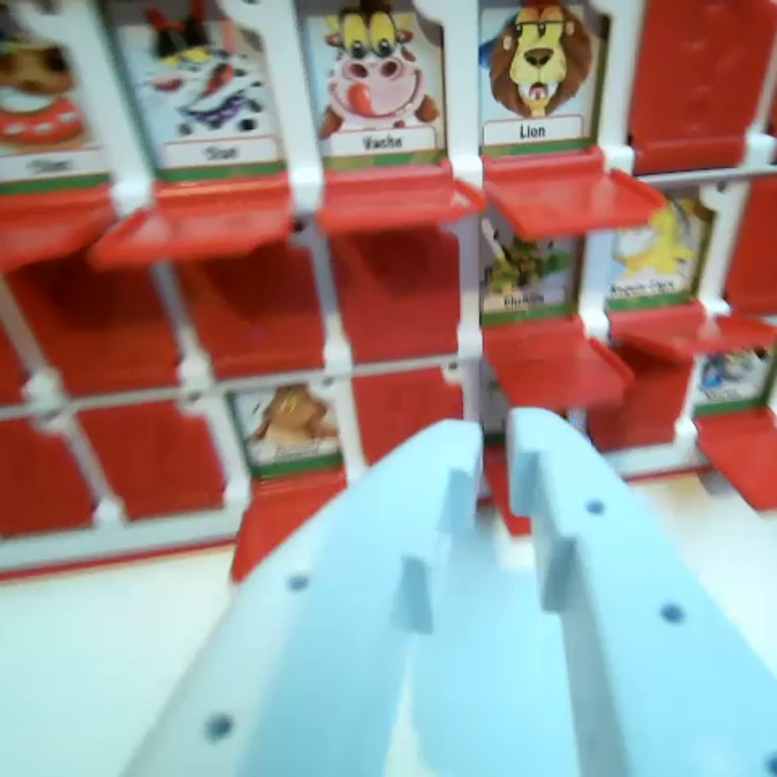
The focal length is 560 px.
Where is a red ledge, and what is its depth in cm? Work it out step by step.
Location: (557, 365)
Opposite edges: (496, 374), (618, 358)
Size in the image = sqrt((618 - 496)**2 + (374 - 358)**2) = 123 px
True size ~ 2.7 cm
Distance from the camera = focal length * true size / size in the image = 560 * 2.7 / 123 = 12.3 cm
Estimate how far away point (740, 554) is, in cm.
17.6
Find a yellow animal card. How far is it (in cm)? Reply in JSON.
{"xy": [659, 251], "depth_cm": 13.6}
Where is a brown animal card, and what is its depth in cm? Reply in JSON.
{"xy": [287, 424], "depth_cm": 14.6}
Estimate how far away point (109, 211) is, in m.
0.099
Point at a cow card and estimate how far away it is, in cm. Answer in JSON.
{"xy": [379, 81], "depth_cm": 10.5}
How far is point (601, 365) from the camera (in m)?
0.121
